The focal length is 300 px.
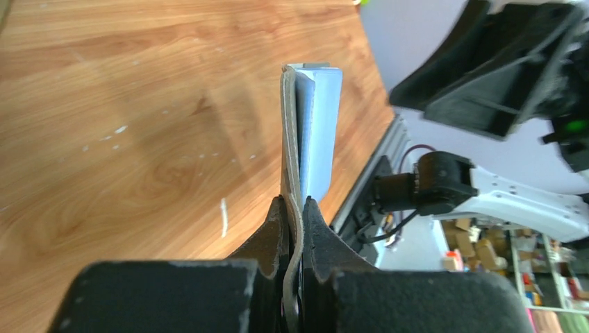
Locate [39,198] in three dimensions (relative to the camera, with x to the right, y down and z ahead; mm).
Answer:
(-144, 16, 164)

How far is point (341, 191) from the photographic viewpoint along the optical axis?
0.442 metres

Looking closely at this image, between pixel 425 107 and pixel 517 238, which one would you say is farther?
pixel 517 238

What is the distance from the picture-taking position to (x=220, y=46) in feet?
0.970

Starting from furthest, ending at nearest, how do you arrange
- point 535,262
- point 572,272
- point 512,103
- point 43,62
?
1. point 535,262
2. point 572,272
3. point 512,103
4. point 43,62

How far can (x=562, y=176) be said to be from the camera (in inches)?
25.61

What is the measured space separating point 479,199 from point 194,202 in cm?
39.3

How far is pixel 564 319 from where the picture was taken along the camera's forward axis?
3257mm

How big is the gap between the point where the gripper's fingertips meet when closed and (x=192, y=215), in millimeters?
125

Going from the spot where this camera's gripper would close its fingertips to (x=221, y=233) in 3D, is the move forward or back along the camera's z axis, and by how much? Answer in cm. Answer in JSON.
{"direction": "forward", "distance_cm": 10.9}

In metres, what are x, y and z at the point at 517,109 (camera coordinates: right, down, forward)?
(0.168, -0.046, 0.230)

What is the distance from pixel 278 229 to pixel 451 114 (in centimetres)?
18.1

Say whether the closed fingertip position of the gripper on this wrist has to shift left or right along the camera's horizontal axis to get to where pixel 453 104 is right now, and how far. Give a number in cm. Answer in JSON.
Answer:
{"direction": "right", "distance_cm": 11.3}

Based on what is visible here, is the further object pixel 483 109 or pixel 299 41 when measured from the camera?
pixel 299 41

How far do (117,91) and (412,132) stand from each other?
0.685 meters

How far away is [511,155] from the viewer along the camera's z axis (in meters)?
0.677

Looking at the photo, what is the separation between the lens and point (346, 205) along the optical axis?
445mm

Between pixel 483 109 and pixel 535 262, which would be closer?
pixel 483 109

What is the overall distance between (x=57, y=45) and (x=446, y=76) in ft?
0.928

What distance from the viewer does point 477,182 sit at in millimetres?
437

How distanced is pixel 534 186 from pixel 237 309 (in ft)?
2.793

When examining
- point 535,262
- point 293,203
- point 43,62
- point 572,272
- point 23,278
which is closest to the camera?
point 293,203

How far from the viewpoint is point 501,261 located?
4.026 metres

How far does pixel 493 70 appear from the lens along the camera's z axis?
0.211 metres

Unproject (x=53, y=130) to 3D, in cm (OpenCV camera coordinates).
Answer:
(-14.5, -2.3, 17.5)

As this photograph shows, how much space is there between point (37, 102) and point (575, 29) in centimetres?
35.1

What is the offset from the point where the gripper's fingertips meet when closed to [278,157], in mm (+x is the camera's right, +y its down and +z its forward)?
(-22, -31, 189)
